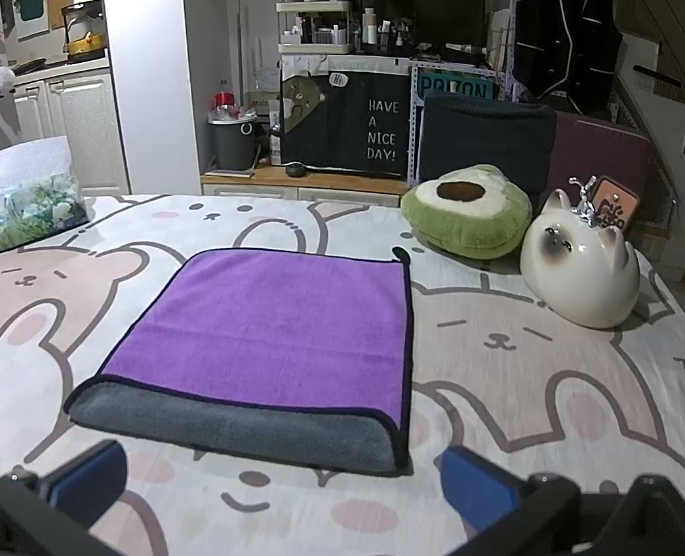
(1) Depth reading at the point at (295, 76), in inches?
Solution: 84.9
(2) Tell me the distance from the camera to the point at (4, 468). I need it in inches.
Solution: 12.6
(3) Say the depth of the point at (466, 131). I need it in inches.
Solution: 49.6
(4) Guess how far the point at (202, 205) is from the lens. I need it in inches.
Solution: 31.0
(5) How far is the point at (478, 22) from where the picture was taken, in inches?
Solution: 85.5
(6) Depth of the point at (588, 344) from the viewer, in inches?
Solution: 19.8
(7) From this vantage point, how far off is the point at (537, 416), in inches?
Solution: 16.1
